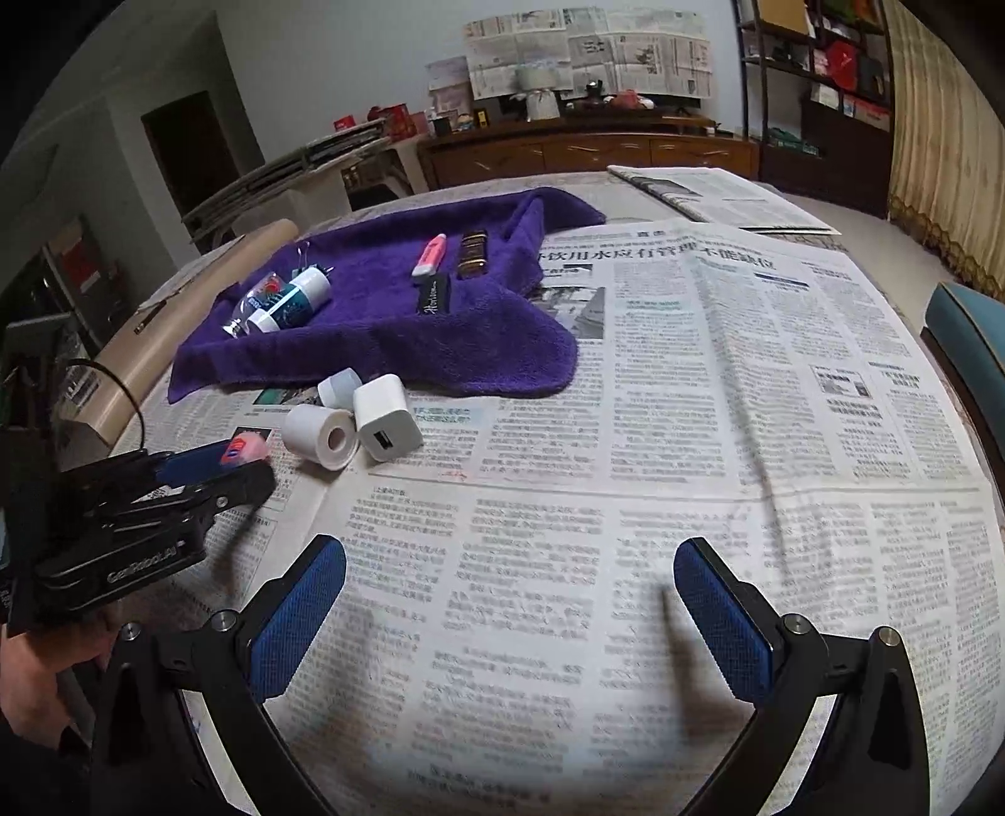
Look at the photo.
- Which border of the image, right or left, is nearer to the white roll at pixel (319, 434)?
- Left
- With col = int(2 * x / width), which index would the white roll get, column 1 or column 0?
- Column 0
